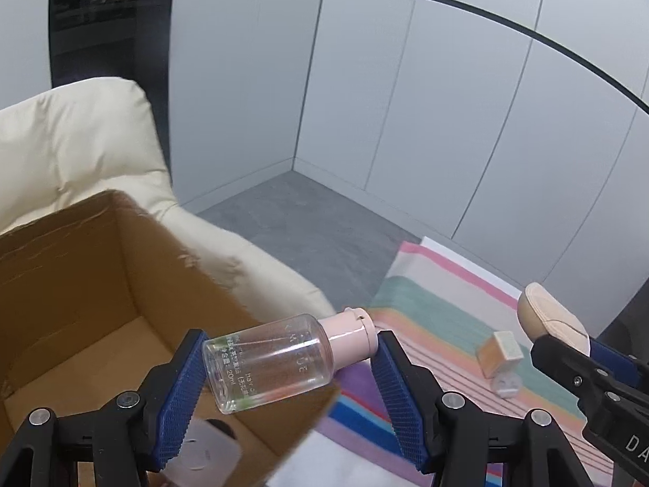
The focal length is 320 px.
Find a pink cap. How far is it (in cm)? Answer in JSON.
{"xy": [349, 337], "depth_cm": 10.8}
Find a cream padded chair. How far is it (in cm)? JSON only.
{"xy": [28, 162], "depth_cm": 34.4}
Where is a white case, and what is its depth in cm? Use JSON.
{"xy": [206, 464], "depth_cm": 27.6}
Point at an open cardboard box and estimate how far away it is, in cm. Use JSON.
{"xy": [44, 299], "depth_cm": 29.5}
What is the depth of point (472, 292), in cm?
52.2
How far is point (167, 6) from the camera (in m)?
0.685
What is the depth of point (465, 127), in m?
1.038
